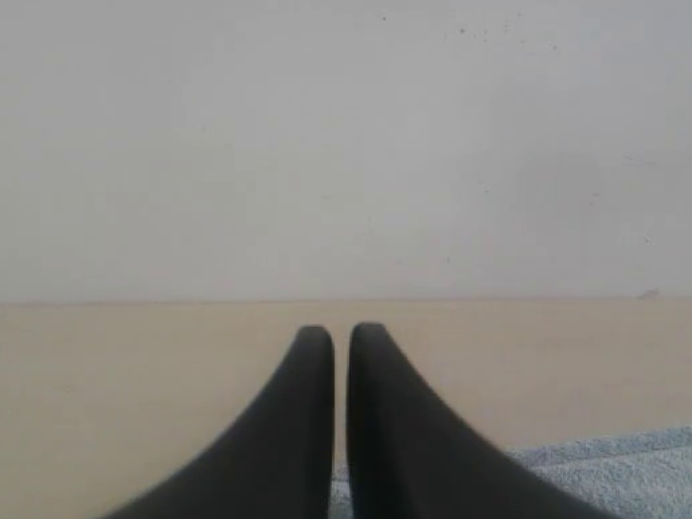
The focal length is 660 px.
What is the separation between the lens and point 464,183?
2.180 feet

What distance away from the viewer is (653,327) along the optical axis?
0.657 metres

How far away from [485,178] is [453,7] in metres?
0.168

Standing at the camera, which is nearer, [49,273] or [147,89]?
[147,89]

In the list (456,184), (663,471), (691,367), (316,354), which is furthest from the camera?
(456,184)

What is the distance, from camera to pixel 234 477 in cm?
6.8

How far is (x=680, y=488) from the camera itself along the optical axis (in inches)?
17.64

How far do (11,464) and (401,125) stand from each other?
1.413 ft

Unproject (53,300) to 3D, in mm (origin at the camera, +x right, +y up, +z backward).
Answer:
(-310, -43, -705)

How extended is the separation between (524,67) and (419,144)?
12.0 cm

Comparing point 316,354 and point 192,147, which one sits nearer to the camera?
point 316,354

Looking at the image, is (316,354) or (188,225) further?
(188,225)

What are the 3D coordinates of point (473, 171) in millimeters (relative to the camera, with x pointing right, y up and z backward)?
(128, 88, -660)

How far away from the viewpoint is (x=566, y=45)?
0.613 meters

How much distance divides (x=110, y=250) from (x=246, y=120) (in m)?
0.199

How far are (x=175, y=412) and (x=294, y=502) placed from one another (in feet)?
1.625

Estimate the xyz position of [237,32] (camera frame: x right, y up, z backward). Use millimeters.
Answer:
(-100, 209, -602)

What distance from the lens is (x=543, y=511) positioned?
62mm

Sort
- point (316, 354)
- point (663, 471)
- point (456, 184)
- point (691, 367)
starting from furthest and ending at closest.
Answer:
point (456, 184), point (691, 367), point (663, 471), point (316, 354)

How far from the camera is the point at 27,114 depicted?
0.624m

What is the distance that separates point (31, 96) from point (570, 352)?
1.814ft

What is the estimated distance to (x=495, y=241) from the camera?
2.264 feet

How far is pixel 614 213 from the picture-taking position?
2.233 feet
